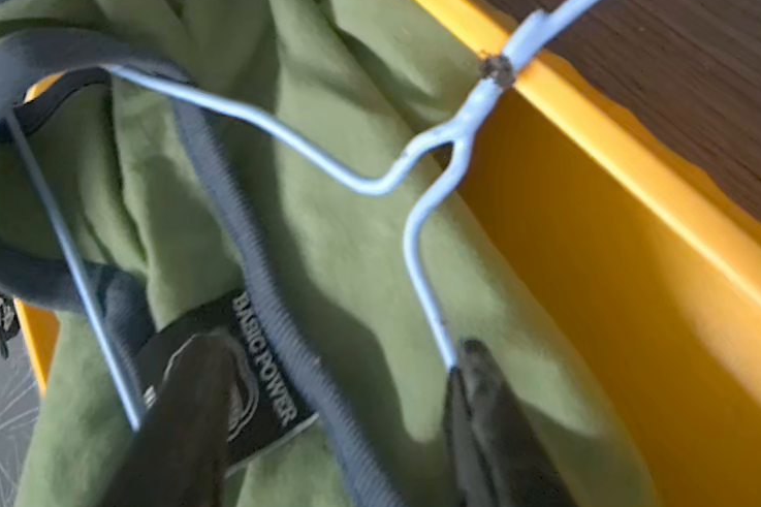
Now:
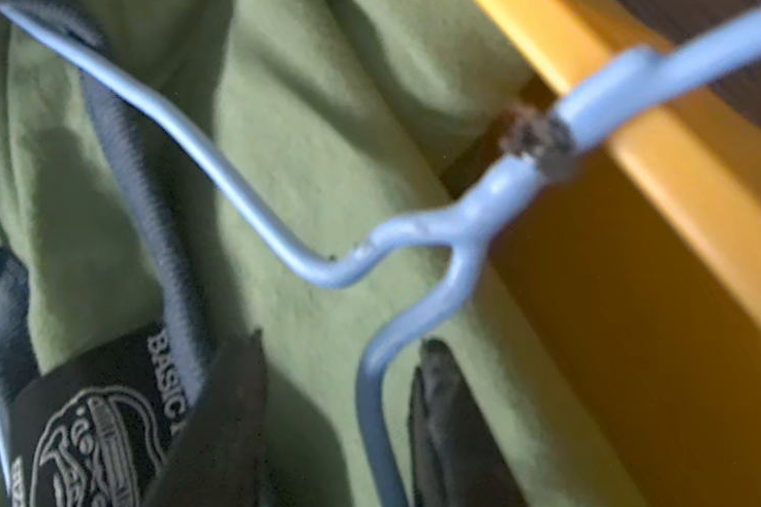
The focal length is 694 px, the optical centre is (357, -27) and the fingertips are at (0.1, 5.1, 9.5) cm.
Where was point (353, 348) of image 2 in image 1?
[394, 232]
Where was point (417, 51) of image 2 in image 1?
[411, 71]
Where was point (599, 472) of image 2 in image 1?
[541, 324]
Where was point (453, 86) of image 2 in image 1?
[435, 89]
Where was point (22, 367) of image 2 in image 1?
[140, 332]
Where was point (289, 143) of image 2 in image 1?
[333, 137]
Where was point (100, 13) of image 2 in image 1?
[190, 72]
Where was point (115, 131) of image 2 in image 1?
[206, 150]
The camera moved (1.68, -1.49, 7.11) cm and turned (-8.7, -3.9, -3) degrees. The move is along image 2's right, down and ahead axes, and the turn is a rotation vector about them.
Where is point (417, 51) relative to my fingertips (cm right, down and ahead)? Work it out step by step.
Match in image 1: (411, 71)
Lens distortion: small
Without the rotation = (411, 71) rotated by (8.7, 3.9, 3) degrees = (456, -31)
Disparity in y = -31 − 51 = -82 px
Pixels from centre = -31 − (-27) = -4 px
Depth = (focal length × move down − pixels from centre × move ahead) / disparity = (694 × (-1.49) − (-4) × 7.11) / (-82) = (-1034.06 − (-28.44)) / (-82) = -1005.62 / (-82) = 12.3 cm
Right of the camera = (x − centre x) × depth / focal length = (417 − 357) × 12.3 / 694 = 1.1 cm
Down from the camera = (y − centre y) × depth / focal length = (51 − (-27)) × 12.3 / 694 = 1.4 cm
From the fingertips = (right, down, depth) − fingertips = (1.1, 1.4, 12.3) − (0.1, 5.1, 9.5) = (1.0, -3.7, 2.8) cm
If I closed now, would that point be between the fingertips? no
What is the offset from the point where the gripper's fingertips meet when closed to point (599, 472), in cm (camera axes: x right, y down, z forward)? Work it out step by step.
Match in image 1: (541, 324)
Lens distortion: small
Without the rotation = (541, 324) rotated by (8.7, 3.9, 3) degrees = (564, 215)
Disparity in y = 215 − 472 = -257 px
Pixels from centre = 215 − (-27) = 242 px
Depth = (focal length × move down − pixels from centre × move ahead) / disparity = (694 × (-1.49) − 242 × 7.11) / (-257) = (-1034.06 − 1720.62) / (-257) = -2754.68 / (-257) = 10.7 cm
Right of the camera ≈ 3.8 cm
Down from the camera ≈ 7.2 cm
From the fingertips = (right, down, depth) − fingertips = (3.8, 7.2, 10.7) − (0.1, 5.1, 9.5) = (3.7, 2.1, 1.2) cm
If I closed now, would that point be between the fingertips? no
